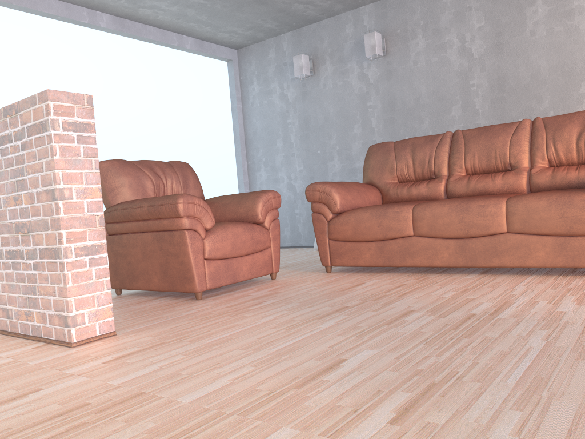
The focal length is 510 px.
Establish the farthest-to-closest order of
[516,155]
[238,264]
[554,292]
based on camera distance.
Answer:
[516,155] → [238,264] → [554,292]

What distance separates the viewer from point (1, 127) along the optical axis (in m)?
2.31

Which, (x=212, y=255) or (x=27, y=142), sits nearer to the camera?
(x=27, y=142)

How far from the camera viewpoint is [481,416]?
1.13m

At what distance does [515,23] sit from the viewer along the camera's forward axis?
4.34 metres

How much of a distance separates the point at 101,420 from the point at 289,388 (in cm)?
49

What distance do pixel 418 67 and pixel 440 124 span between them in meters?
0.61

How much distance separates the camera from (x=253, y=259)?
10.9 ft

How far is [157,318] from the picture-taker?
253 centimetres

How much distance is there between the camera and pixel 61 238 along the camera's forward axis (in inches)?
81.3

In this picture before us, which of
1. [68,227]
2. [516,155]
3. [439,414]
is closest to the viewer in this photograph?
[439,414]

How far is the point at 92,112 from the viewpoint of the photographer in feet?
7.22

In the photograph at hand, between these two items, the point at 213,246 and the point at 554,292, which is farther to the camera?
the point at 213,246

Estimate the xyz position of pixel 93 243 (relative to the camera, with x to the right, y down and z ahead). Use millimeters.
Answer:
(-854, 102, 2174)

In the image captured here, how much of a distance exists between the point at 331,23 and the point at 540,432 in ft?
16.7

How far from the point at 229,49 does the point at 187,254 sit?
13.1 ft

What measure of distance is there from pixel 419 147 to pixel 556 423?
120 inches

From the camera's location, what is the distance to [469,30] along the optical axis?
4577mm

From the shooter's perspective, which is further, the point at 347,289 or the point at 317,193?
the point at 317,193

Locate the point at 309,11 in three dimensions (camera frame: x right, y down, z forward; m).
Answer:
(0.17, -2.14, 5.21)

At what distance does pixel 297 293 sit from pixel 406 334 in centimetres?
112

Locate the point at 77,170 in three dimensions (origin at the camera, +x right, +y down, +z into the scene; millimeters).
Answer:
(-904, -208, 2135)

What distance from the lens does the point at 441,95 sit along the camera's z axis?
4.77 m
